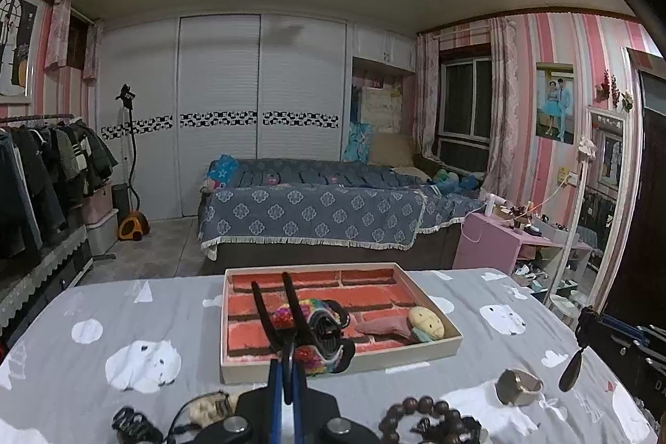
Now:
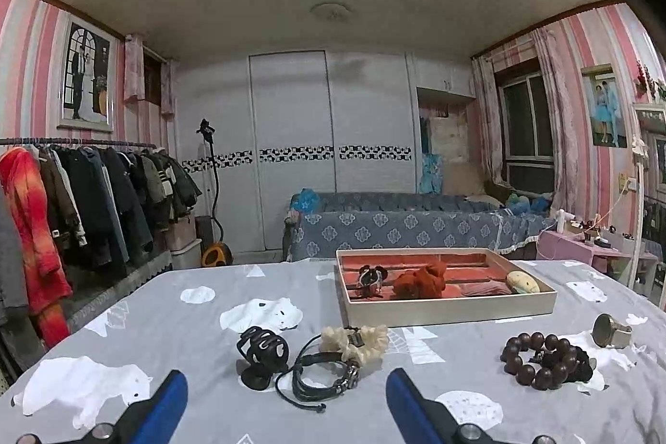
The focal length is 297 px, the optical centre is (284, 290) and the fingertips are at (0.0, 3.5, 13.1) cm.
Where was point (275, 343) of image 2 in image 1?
[141, 432]
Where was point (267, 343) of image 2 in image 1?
[135, 432]
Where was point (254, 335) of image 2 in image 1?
[123, 420]
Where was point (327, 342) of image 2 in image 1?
[192, 419]
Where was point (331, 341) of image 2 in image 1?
[195, 420]
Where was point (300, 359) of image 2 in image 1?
[173, 430]
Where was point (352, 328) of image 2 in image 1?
[224, 391]
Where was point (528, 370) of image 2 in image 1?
out of view
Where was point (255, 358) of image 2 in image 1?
out of view
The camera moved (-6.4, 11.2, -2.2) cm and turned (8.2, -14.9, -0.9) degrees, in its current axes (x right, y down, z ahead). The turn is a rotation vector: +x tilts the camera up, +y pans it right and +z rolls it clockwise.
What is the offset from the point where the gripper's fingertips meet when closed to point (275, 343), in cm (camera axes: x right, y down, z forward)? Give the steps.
Same point in image 1: (141, 432)
Lens distortion: too large to triangulate
Depth ≈ 25.7 cm
Right of the camera = (x − centre x) × depth ÷ focal length = (275 − 284) × 25.7 ÷ 297 = -0.8 cm
Down from the camera = (y − centre y) × depth ÷ focal length = (343 − 290) × 25.7 ÷ 297 = 4.6 cm
From the fingertips = (right, down, depth) − fingertips = (-0.8, 4.6, 25.7) − (0.0, 3.5, 13.1) = (-0.8, 1.1, 12.6) cm
Would closing now pinch that exact spot? no
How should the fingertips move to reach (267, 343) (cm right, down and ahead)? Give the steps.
Same point in image 1: (135, 432)
Lens distortion: too large to triangulate
Depth ≈ 25.5 cm
Right of the camera ≈ -1.5 cm
Down from the camera ≈ 4.7 cm
From the fingertips = (right, down, depth) − fingertips = (-1.5, 4.7, 25.5) − (0.0, 3.5, 13.1) = (-1.5, 1.2, 12.4) cm
Would closing now pinch that exact spot? no
